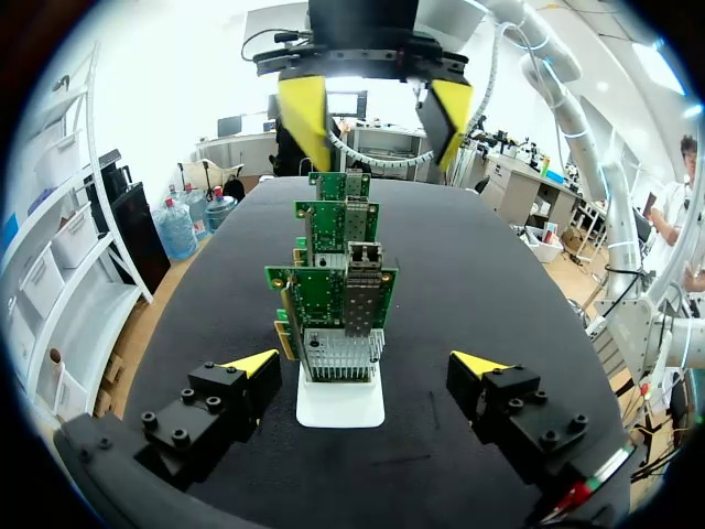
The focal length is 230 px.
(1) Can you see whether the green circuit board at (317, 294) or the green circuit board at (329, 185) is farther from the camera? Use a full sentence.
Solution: Between the green circuit board at (317, 294) and the green circuit board at (329, 185), the greater distance from the camera belongs to the green circuit board at (329, 185).
